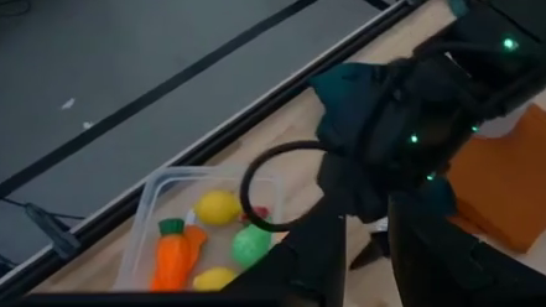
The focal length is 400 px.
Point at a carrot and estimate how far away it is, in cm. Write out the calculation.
Pixel: (175, 253)
Edges: (156, 253), (193, 258)
Apparent size = √((193 − 156)² + (258 − 253)²) = 37 px
Physical size ≈ 4.3 cm
Distance from the camera = focal length × physical size ÷ apparent size = 400 × 4.3 ÷ 37 = 46.5 cm
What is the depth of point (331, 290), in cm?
6.8
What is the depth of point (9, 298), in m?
0.47
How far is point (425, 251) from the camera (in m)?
0.07
